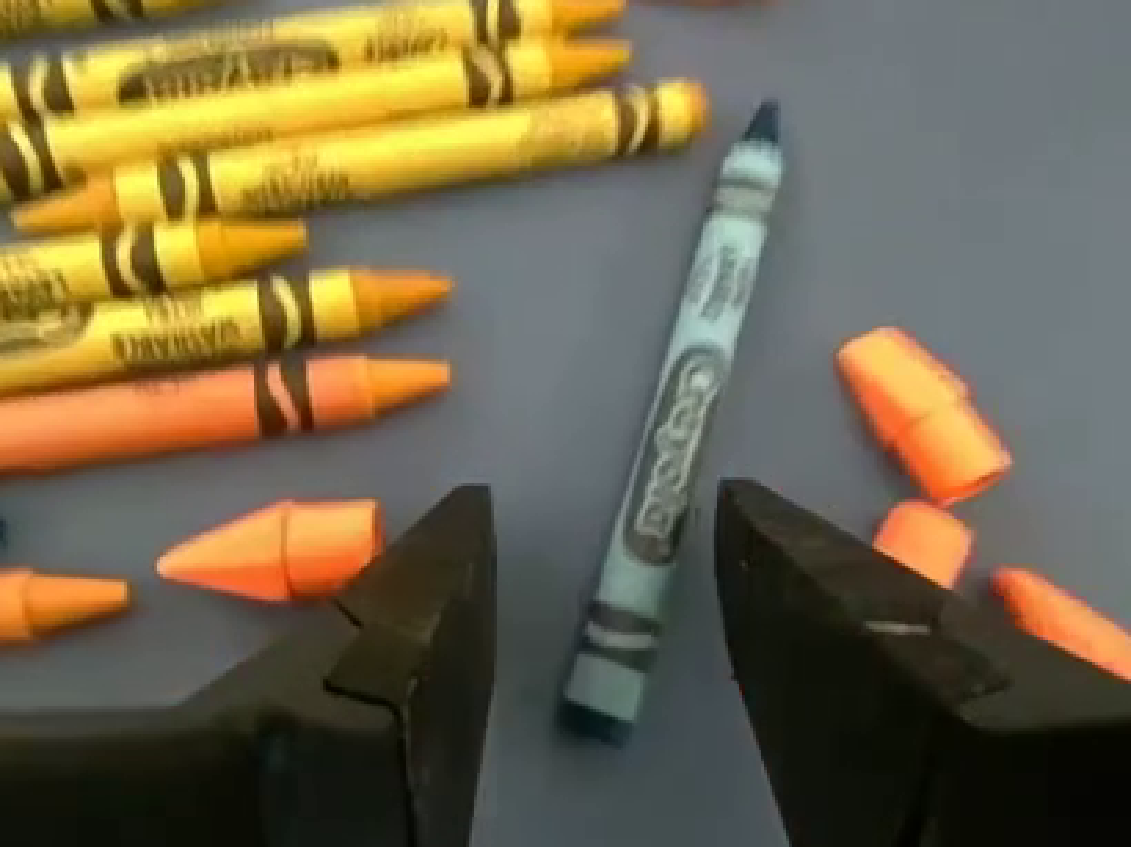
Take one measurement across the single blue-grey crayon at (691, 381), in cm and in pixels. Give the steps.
Actual span ≈ 8.9 cm
Endpoints: (589, 739), (771, 102)
Span in pixels = √((771 − 589)² + (739 − 102)²) = 662 px
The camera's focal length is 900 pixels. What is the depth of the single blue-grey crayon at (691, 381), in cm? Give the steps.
Depth = focal length × actual span / span in pixels = 900 × 8.9 / 662 = 12.1 cm
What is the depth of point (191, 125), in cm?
11.7
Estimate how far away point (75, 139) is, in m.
0.11
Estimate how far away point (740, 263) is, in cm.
12.0
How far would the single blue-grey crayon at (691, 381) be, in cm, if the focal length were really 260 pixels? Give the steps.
Depth = focal length × actual span / span in pixels = 260 × 8.9 / 662 = 3.5 cm
